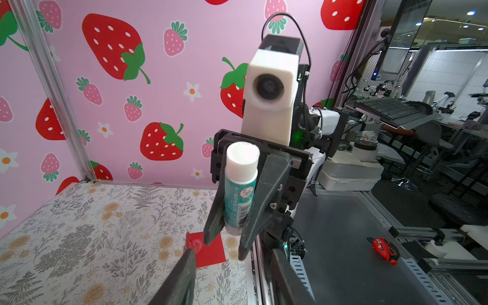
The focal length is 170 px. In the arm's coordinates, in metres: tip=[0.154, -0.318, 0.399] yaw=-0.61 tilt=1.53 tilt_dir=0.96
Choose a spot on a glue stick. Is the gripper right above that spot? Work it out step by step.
Glue stick: at (240, 190)
Where the gripper would land: below the picture
Gap right in the picture ≈ 0.001 m
Gap up in the picture ≈ 0.027 m
Picture right, in the arm's axes = (cos(yaw), sin(yaw)) = (cos(-0.61), sin(-0.61)) = (0.820, -0.573)
Picture up, in the arm's axes = (-sin(yaw), cos(yaw)) = (0.573, 0.820)
Move = gap right × picture right + gap up × picture up = 0.001 × (0.820, -0.573) + 0.027 × (0.573, 0.820) = (0.016, 0.022) m
Goal = tip + move = (0.154, -0.318) + (0.016, 0.022) = (0.170, -0.296) m
Distance to move = √(0.016² + 0.022²) = 0.027 m
Lined up (within 0.02 m)? 0.027 ≥ 0.02, so no
